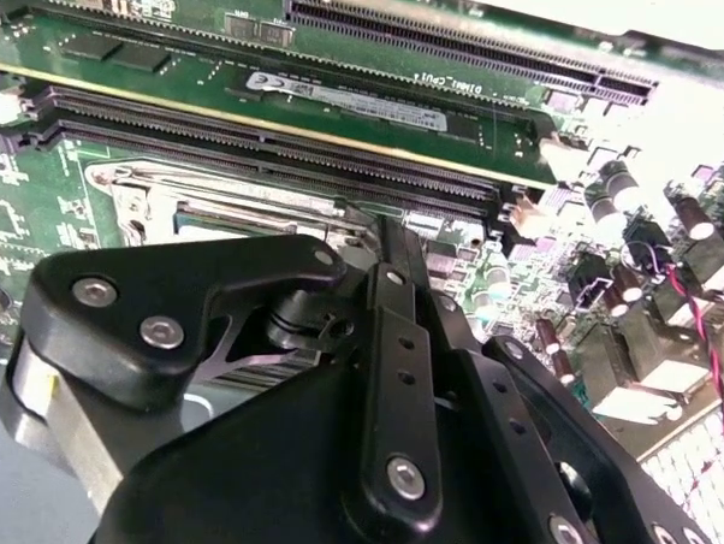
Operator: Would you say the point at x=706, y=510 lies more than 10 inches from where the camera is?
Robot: no
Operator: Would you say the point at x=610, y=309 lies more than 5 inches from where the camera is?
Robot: yes
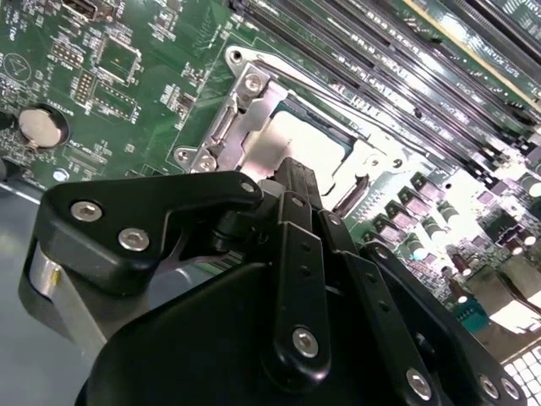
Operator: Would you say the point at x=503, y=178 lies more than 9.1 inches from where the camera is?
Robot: no
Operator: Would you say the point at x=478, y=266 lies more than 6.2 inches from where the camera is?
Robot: yes
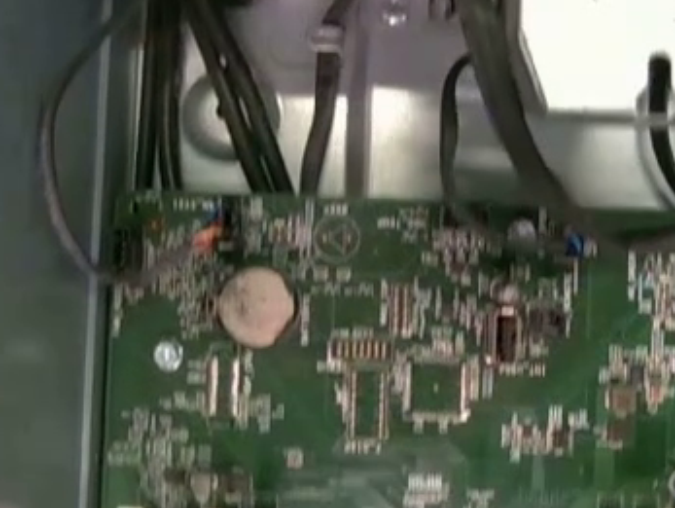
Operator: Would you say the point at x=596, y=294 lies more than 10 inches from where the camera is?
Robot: no
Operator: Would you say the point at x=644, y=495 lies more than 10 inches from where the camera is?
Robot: no
